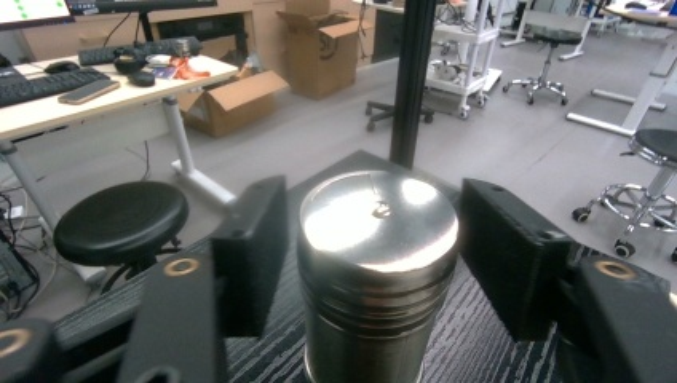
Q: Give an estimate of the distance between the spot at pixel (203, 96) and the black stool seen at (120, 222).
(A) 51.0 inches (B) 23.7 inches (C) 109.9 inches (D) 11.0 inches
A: A
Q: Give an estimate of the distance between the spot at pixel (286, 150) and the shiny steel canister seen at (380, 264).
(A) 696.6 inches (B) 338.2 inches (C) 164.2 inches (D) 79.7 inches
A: D
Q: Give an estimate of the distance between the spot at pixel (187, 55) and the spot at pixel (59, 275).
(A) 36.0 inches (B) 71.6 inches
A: A
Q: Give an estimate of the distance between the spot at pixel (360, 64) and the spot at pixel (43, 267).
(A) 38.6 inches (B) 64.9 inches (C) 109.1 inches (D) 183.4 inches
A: C
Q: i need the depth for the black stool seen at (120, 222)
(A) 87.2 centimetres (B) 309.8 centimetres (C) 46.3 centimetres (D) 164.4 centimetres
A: A
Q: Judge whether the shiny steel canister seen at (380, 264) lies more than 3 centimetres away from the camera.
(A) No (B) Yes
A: B
